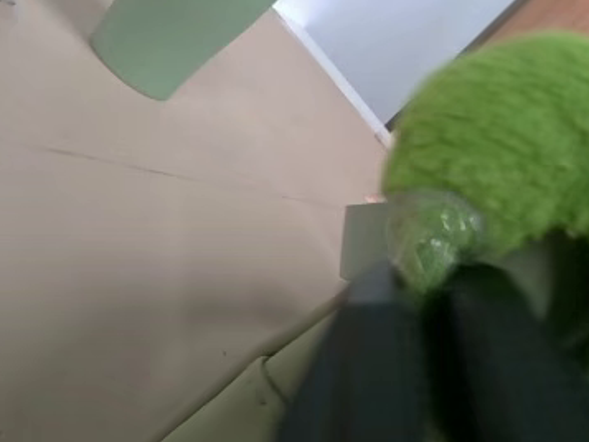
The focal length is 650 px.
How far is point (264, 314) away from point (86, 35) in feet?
0.639

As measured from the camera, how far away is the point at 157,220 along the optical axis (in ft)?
0.979

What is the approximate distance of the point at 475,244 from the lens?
0.089 meters

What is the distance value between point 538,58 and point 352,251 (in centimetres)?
4.5

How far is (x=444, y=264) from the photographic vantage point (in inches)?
3.37

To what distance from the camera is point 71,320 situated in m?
0.217

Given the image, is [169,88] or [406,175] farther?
[169,88]

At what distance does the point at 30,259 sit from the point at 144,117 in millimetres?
156

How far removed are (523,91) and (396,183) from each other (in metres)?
0.022

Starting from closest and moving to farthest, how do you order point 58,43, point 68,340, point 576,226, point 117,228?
point 576,226 → point 68,340 → point 117,228 → point 58,43

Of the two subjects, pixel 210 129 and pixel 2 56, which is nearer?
pixel 2 56

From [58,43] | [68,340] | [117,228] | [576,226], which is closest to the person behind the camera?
[576,226]

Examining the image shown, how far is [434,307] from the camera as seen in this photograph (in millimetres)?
83

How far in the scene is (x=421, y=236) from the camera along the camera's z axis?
8.7cm

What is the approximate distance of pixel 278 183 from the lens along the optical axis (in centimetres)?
44.8

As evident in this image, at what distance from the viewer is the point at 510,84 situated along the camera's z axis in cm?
9.2

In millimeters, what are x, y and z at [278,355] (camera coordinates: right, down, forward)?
(-3, 29, 139)

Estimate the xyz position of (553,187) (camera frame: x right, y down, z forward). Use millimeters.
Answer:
(36, -5, 89)

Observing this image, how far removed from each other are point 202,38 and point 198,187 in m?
0.080

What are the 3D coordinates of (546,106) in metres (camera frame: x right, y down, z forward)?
(0.036, -0.016, 0.090)

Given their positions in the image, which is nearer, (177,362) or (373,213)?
(373,213)

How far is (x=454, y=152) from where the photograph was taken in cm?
9.1
